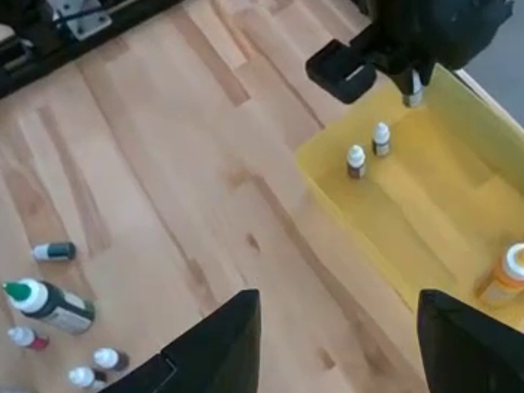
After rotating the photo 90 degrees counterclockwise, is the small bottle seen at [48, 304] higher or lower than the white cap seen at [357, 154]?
lower
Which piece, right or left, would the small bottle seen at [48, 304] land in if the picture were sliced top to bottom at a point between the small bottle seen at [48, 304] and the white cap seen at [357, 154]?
left
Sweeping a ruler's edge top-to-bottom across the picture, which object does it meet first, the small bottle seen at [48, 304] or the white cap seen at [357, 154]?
the white cap
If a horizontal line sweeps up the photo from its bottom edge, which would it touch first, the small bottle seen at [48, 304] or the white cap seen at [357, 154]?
the small bottle
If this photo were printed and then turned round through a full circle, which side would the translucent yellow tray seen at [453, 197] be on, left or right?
right
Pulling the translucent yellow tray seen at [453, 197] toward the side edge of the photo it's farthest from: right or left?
left
